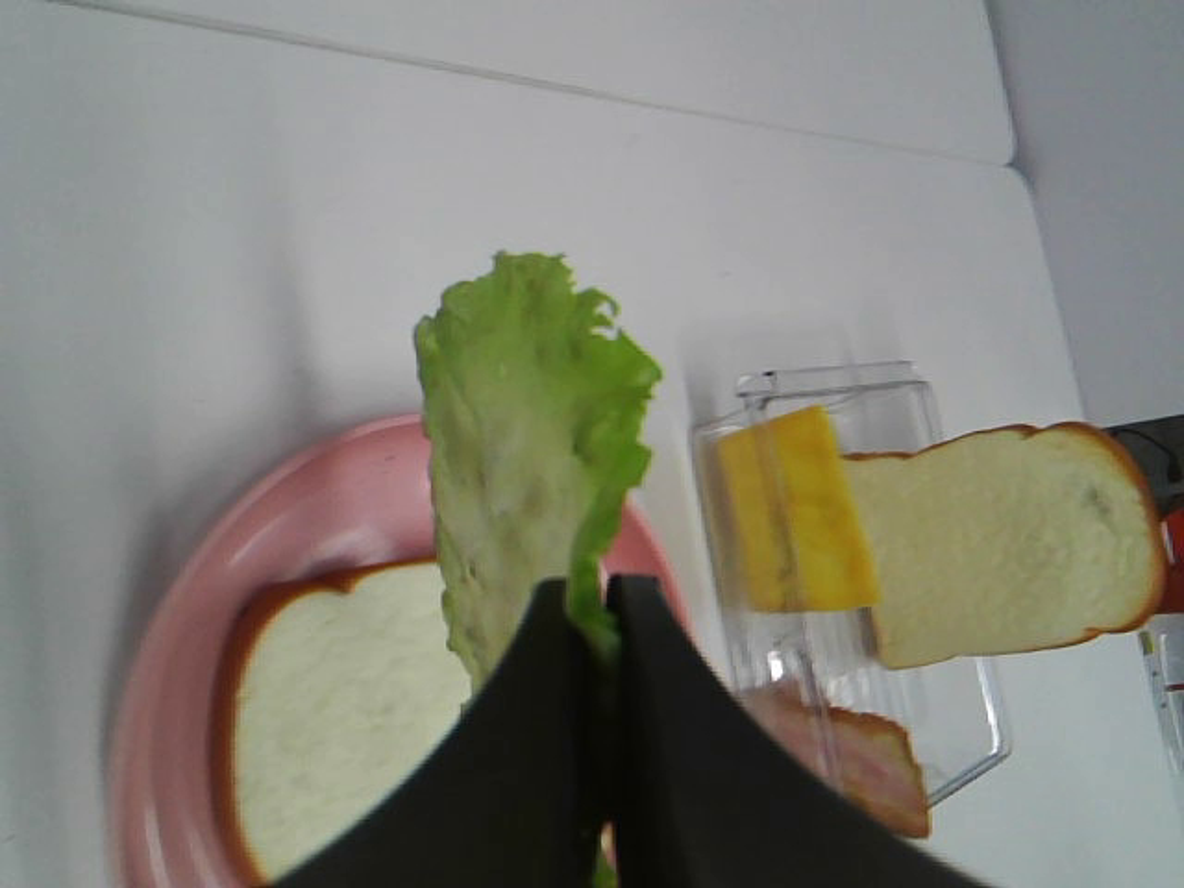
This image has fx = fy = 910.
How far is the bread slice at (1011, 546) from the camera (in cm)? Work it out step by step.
Actual size ~ 10.1 cm
Edge pixels: (991, 432), (1030, 650)
Size in pixels = sqrt((1030 - 991)**2 + (650 - 432)**2) = 221 px
Depth = focal length * actual size / size in pixels = 910 * 10.1 / 221 = 41.6 cm
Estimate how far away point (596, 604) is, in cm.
10.5
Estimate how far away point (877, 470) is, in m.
0.461
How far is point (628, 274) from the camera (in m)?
0.425
